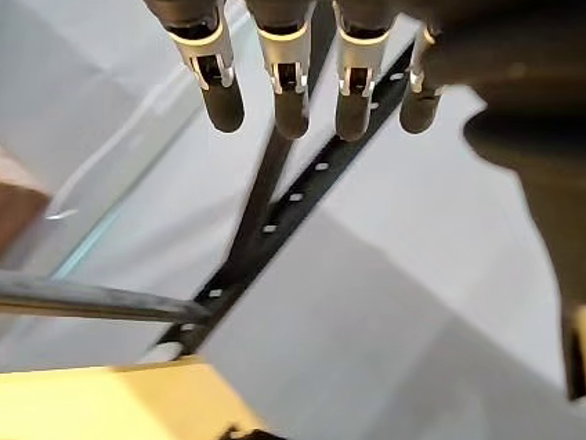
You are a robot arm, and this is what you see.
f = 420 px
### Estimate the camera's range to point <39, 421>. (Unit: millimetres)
276

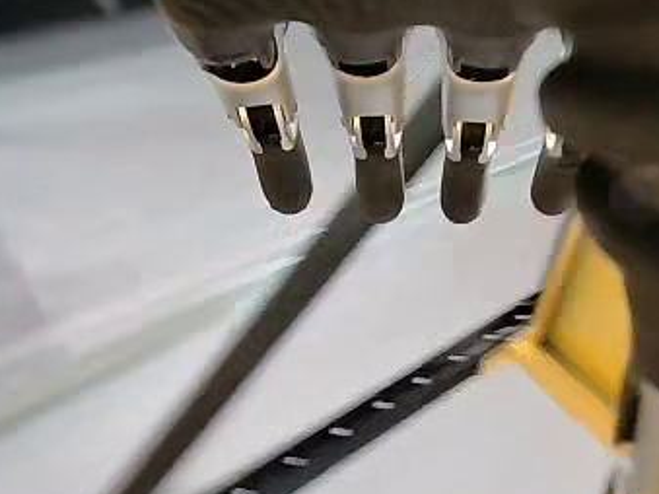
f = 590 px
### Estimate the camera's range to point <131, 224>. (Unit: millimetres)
1252

